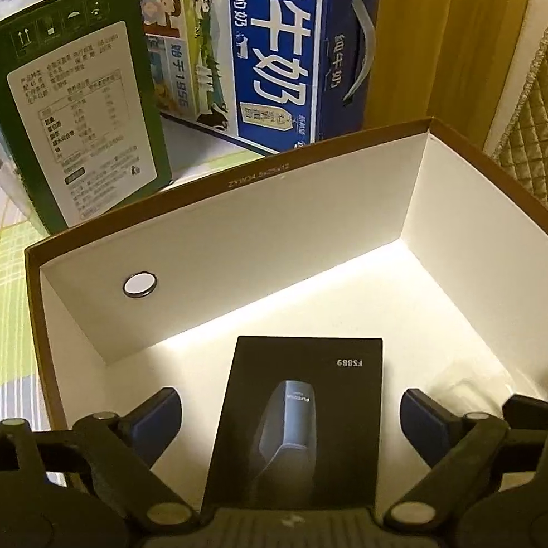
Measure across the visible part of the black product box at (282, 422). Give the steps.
Physical size ≈ 7.6 cm
Edges: (220, 422), (380, 424)
Apparent size = √((380 − 220)² + (424 − 422)²) = 160 px
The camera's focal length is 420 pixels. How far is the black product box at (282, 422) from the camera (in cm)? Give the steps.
Depth = focal length × physical size ÷ apparent size = 420 × 7.6 ÷ 160 = 19.9 cm
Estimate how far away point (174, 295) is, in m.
0.237
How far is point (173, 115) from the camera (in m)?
0.417
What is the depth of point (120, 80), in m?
0.253
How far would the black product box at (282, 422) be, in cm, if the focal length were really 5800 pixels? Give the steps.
Depth = focal length × physical size ÷ apparent size = 5800 × 7.6 ÷ 160 = 275.5 cm
